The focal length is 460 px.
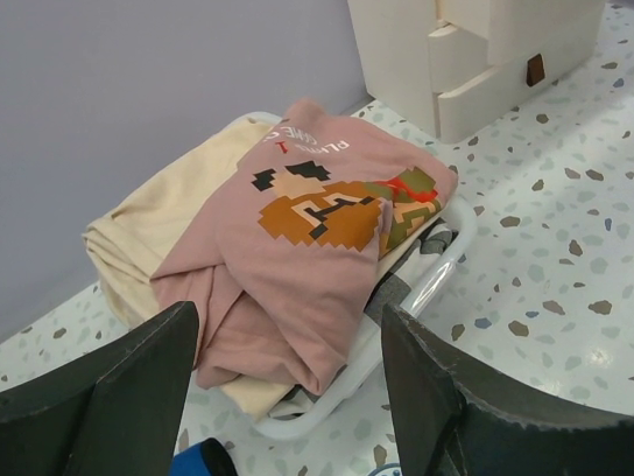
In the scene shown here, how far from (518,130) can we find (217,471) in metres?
0.53

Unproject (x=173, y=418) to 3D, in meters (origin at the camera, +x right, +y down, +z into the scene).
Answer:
(-0.039, 0.049, 0.121)

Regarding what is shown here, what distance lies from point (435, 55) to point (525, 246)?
0.23 metres

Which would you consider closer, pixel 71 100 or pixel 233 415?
pixel 233 415

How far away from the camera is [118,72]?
0.52 meters

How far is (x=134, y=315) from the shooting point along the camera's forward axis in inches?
15.94

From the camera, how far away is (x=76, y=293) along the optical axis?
630 mm

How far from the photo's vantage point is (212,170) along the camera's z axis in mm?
524

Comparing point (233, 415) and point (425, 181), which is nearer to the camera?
point (425, 181)

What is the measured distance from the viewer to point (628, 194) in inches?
19.28

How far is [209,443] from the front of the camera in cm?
42.1

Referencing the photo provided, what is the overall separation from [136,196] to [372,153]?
25.6 centimetres

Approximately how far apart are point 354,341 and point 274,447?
157mm

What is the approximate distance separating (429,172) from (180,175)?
0.915 feet

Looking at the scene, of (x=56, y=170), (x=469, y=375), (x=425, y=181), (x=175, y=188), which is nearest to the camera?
(x=469, y=375)

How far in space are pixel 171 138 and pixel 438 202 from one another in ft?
1.24

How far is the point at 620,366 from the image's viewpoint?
1.288 feet

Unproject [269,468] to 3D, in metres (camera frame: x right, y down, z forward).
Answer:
(-0.044, 0.215, 0.420)

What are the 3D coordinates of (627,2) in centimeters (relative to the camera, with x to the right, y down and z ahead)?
(48.1, -36.4, 70.2)

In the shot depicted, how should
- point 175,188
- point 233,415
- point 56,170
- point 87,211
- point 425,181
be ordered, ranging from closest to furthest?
point 425,181
point 233,415
point 175,188
point 56,170
point 87,211

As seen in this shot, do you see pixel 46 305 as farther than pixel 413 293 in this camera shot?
Yes

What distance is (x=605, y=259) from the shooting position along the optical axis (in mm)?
453

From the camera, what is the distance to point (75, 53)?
48.9cm
